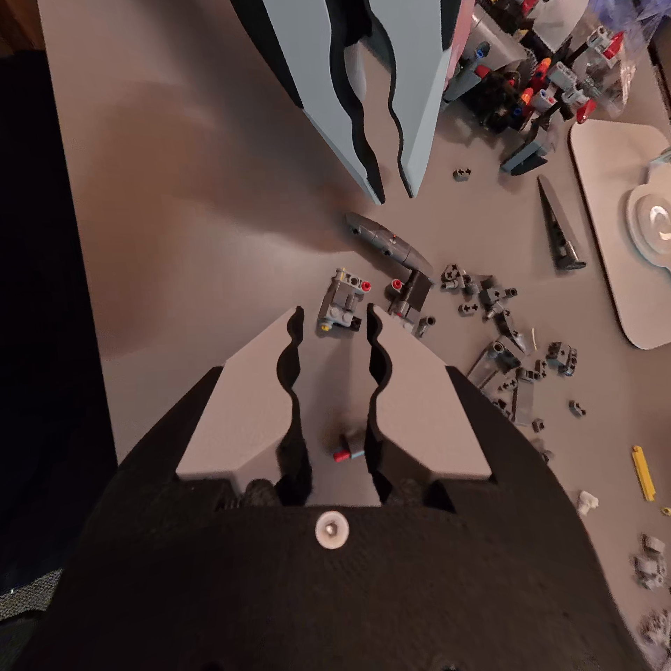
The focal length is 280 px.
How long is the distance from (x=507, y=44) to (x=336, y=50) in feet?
0.459

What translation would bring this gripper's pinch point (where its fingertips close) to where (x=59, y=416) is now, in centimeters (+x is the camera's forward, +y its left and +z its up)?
(0.7, 15.7, -6.1)

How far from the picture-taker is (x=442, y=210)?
0.209 m

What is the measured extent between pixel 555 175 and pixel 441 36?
22.1 cm

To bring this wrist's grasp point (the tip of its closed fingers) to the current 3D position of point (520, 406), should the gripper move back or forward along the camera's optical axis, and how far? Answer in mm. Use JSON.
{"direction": "forward", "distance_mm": 52}

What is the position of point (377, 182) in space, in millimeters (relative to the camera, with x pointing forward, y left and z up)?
(163, -24, 89)

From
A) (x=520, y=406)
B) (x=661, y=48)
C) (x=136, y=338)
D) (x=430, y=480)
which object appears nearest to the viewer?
(x=430, y=480)

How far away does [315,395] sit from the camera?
163mm

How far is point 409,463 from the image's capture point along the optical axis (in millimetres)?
66

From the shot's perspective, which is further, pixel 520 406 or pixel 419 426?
pixel 520 406

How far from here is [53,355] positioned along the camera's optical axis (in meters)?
0.154

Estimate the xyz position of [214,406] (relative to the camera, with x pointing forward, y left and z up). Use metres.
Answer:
(0.078, 0.033, -0.019)

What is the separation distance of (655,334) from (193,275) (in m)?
0.395

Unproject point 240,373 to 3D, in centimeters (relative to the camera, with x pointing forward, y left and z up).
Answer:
(8.9, 3.0, -1.2)

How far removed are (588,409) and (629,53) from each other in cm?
35.3

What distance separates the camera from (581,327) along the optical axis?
0.239 m

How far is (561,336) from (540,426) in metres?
0.078

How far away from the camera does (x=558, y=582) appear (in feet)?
0.153

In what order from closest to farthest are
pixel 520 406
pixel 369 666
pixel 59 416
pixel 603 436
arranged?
pixel 369 666
pixel 59 416
pixel 520 406
pixel 603 436

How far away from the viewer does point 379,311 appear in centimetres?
12.5

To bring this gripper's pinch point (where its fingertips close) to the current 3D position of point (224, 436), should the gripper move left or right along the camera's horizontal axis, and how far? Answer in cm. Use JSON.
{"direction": "left", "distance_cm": 2.8}

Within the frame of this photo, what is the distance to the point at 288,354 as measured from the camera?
100 mm

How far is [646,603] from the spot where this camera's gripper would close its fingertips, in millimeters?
337

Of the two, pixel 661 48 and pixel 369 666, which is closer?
pixel 369 666

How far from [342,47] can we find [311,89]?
0.066ft

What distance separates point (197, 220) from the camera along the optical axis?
6.12 inches
